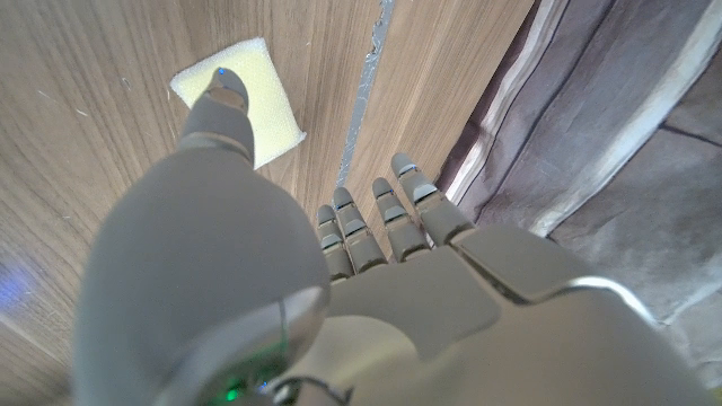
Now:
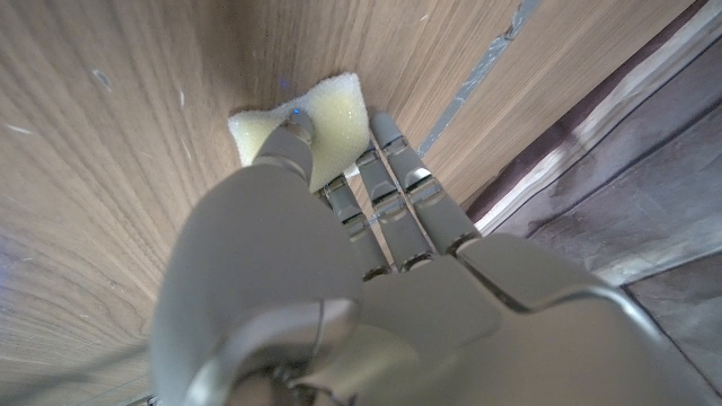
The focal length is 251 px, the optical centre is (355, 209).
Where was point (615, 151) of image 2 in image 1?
[513, 133]
